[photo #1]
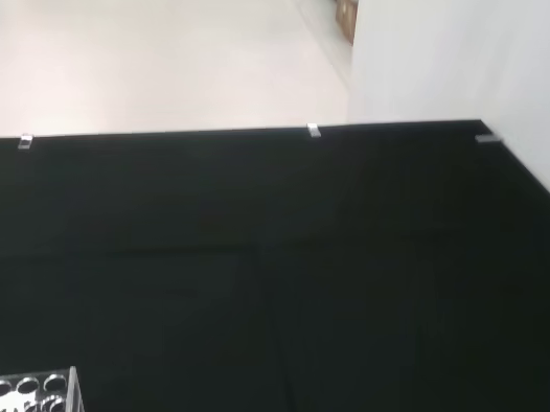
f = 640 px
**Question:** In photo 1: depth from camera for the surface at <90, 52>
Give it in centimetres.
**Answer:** 322.7

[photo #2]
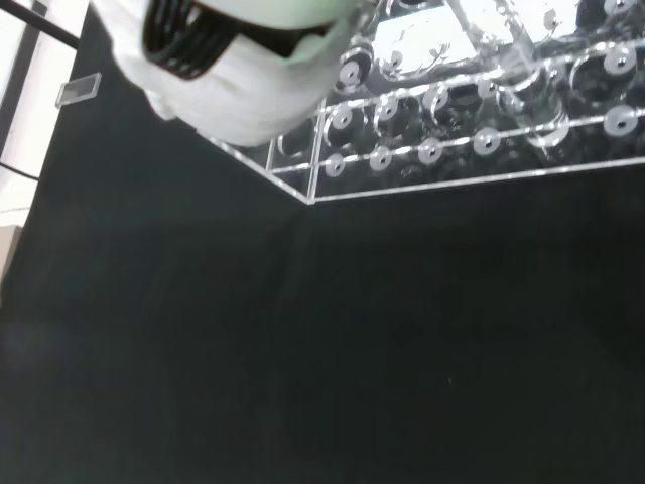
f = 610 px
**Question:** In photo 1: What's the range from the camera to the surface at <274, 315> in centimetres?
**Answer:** 77.5

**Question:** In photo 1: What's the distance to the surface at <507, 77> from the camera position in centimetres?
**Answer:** 114.4

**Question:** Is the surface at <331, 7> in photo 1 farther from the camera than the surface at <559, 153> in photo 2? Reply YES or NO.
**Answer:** YES

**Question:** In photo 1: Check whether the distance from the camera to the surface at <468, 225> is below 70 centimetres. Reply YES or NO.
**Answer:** NO

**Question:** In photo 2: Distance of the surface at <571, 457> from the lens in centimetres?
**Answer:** 19.6

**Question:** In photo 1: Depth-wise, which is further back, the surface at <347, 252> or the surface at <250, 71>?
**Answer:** surface at <250, 71>

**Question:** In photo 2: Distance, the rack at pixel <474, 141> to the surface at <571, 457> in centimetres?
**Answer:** 11.8

